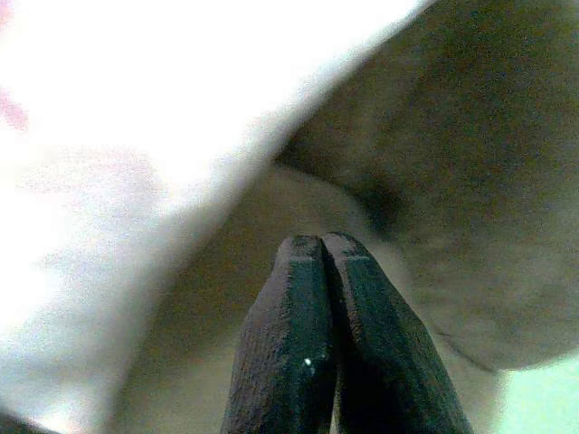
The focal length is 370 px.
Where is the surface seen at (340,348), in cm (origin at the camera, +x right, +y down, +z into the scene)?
(0.8, 2.4, 6.4)

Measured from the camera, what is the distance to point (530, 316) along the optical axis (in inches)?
12.76

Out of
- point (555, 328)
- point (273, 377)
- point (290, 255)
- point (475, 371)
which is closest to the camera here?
point (273, 377)

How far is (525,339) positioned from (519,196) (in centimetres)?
13.4

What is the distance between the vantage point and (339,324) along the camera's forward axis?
0.219 feet

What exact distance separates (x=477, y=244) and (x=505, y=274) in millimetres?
36

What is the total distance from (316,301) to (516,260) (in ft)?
1.052

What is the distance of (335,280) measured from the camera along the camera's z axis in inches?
2.87

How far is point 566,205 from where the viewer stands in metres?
0.298

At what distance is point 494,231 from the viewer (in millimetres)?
336

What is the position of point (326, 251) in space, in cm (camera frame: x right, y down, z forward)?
(0.8, 0.9, 8.3)

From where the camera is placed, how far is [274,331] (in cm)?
6.1

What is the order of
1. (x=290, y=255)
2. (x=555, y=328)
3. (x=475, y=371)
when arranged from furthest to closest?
(x=475, y=371), (x=555, y=328), (x=290, y=255)

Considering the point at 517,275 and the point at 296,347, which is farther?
the point at 517,275

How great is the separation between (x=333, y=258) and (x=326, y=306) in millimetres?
14

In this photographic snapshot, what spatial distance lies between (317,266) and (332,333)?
0.016 meters

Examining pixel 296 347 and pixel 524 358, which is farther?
pixel 524 358

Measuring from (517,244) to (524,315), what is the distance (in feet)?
0.215

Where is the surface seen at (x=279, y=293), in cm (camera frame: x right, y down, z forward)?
(-0.2, 1.5, 6.8)

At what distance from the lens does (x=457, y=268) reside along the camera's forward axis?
1.216ft

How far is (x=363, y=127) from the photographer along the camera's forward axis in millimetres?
469

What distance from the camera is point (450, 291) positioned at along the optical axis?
0.383 meters

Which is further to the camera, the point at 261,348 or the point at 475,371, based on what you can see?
the point at 475,371
